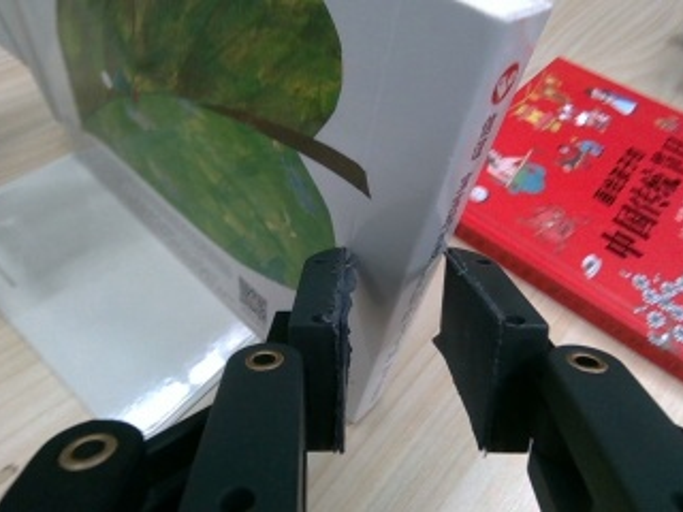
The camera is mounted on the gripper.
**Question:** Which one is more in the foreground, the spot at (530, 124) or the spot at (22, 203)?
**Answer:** The spot at (22, 203).

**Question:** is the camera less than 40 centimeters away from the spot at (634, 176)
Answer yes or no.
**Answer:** Yes.

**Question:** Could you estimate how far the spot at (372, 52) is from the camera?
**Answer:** 6.7 centimeters.

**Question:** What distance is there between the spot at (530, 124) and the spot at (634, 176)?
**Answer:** 5.9 centimeters.

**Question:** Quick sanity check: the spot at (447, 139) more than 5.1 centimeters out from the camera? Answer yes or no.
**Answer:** Yes.

